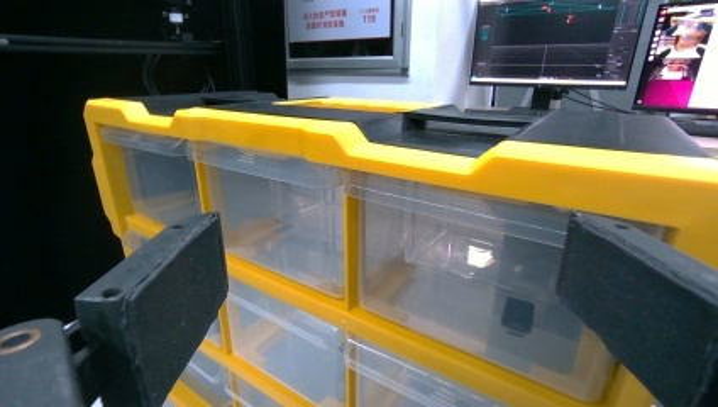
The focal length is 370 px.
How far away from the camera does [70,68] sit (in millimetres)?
1116

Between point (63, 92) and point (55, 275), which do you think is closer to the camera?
point (63, 92)

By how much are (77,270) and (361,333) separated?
4.772ft

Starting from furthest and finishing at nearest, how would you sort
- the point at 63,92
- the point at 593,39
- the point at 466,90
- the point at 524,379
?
the point at 466,90 → the point at 593,39 → the point at 63,92 → the point at 524,379

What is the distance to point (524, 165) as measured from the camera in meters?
0.12

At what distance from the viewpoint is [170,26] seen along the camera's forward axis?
1.28 meters

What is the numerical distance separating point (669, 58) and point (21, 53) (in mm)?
2039

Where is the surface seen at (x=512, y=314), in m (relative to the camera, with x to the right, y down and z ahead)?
(0.063, 0.046, 0.150)

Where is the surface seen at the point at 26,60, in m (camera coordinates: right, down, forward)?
(-0.935, -0.403, 1.032)

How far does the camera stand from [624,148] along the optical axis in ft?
0.39

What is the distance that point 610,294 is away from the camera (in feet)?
0.25

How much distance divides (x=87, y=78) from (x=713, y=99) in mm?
2057

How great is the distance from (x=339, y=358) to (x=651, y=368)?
6.79 inches

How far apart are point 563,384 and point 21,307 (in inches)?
61.49

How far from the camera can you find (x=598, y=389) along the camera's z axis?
0.14 meters

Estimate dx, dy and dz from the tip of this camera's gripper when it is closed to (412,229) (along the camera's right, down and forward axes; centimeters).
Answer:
(1.6, 0.5, 5.4)

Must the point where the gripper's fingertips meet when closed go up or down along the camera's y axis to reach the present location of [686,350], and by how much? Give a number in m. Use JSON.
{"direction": "down", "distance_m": 0.018}

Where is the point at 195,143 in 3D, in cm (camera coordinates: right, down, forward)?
(-9.9, -3.7, 22.5)

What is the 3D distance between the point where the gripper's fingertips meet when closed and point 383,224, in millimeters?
63

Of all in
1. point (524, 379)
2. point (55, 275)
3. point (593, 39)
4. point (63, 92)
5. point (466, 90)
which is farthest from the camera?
point (466, 90)

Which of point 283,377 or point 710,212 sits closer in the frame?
point 710,212

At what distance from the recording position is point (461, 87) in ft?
5.17

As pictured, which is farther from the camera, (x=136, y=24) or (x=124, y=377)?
(x=136, y=24)

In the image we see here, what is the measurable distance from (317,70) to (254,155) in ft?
4.87

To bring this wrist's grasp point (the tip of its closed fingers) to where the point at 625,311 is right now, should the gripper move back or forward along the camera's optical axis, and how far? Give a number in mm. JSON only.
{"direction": "back", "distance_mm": 39}

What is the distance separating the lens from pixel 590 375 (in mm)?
139

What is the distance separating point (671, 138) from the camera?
0.14 meters
